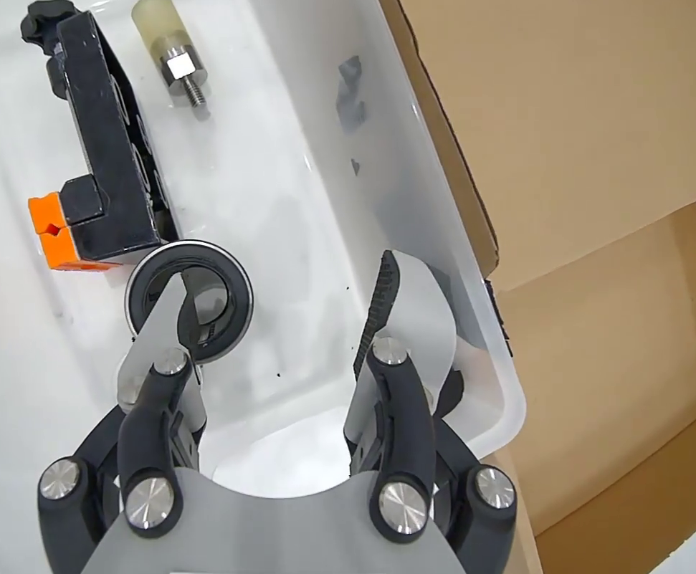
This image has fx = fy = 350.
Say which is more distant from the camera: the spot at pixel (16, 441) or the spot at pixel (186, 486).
the spot at pixel (16, 441)

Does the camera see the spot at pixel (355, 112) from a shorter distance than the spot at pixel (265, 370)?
yes

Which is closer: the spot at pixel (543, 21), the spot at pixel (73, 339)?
the spot at pixel (73, 339)

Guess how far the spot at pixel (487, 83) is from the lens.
approx. 18.9 cm

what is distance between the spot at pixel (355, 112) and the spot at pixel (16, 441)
approx. 25.4 cm

